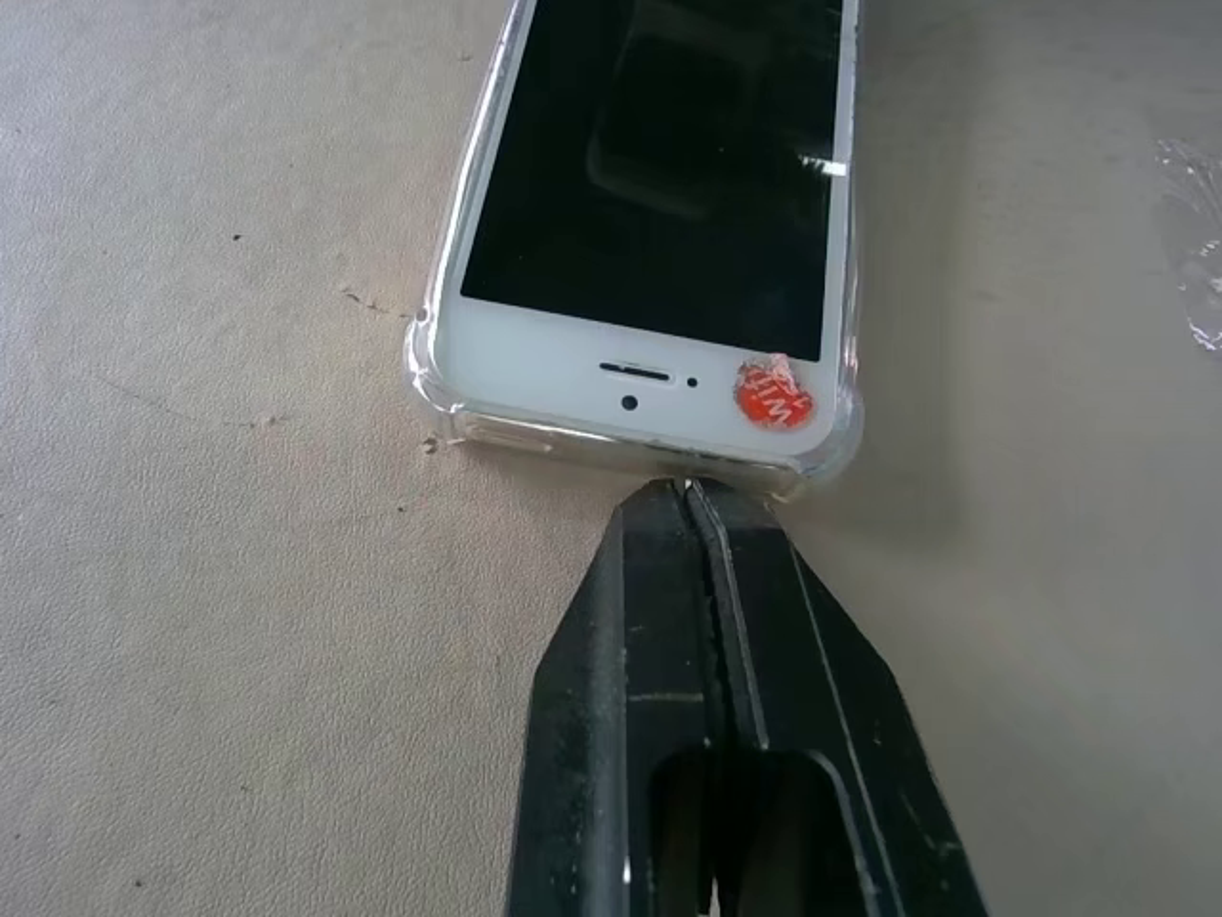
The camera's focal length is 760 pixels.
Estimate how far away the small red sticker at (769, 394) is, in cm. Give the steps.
True size: about 1.1 cm
Edges: (746, 362), (794, 429)
Size in pixels = sqrt((794 - 746)^2 + (429 - 362)^2) = 82 px
Depth = focal length * true size / size in pixels = 760 * 1.1 / 82 = 10.2 cm
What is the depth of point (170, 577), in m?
0.092
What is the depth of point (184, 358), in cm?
10.4
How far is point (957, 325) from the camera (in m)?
0.117
